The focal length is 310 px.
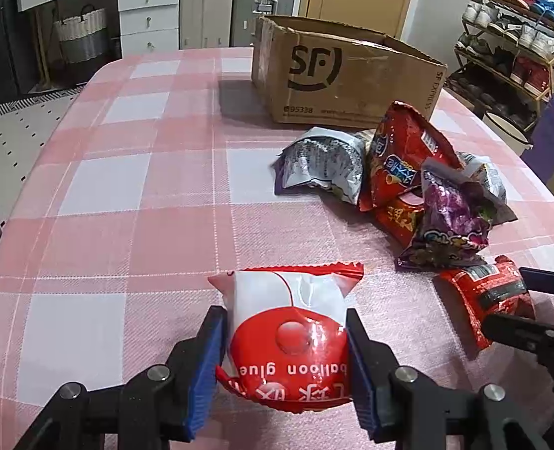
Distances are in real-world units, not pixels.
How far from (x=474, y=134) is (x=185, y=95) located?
522 millimetres

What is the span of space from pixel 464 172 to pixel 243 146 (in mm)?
227

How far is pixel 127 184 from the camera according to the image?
10.25 inches

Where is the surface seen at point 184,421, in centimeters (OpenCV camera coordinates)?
(-2.2, 4.6, 5.9)

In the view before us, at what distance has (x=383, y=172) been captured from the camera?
0.791 feet

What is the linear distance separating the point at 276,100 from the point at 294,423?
1.033 ft

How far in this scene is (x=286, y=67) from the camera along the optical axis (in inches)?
11.85

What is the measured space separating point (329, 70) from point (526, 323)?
30.3 cm

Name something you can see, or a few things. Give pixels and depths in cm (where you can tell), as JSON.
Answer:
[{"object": "pink checked tablecloth", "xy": [132, 203], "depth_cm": 24.4}, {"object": "shoe rack", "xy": [515, 49]}, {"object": "open cardboard SF box", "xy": [341, 73], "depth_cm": 31.0}, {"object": "red-and-white snack packet", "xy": [281, 292], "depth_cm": 10.7}]

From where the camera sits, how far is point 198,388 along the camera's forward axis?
7.1 centimetres

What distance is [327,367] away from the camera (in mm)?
91

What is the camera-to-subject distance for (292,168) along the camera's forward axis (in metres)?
0.268

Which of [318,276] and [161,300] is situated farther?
[161,300]

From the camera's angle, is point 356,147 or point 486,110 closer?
point 356,147

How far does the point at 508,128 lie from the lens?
132.8cm

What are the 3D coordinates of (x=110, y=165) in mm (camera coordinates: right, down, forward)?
(-173, -63, 280)

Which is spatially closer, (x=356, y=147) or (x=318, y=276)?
(x=318, y=276)

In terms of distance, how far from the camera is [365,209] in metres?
0.247
